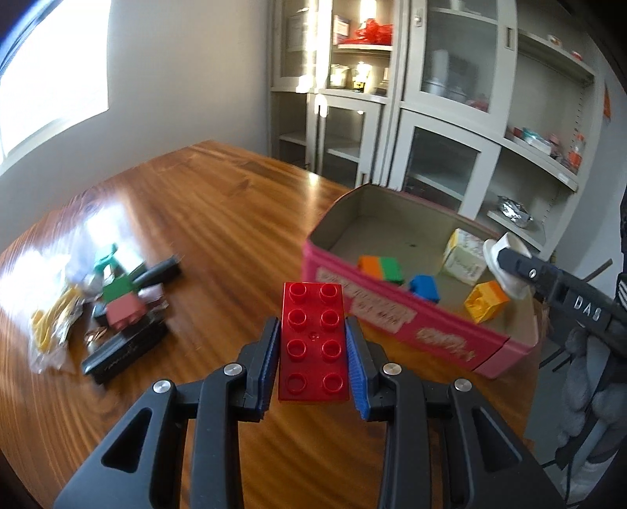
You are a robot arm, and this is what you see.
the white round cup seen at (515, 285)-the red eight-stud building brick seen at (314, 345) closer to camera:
the red eight-stud building brick
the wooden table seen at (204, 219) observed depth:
33.6 cm
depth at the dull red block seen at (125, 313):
16.0 cm
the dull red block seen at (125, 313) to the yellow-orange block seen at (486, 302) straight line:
34.7 cm
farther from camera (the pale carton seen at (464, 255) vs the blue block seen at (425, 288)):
the pale carton
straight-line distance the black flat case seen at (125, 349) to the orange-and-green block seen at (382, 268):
25.1 cm
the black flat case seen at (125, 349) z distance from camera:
15.5 cm
